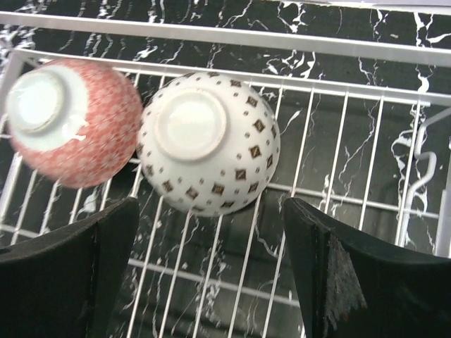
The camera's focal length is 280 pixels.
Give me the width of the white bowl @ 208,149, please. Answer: 0.106 m.
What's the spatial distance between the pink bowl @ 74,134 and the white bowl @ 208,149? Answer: 0.108 m.
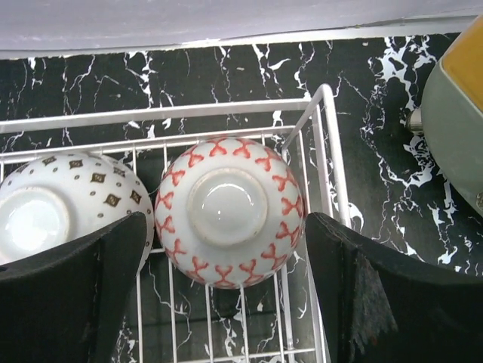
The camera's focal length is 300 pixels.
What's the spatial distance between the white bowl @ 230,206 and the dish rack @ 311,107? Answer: 0.077 m.
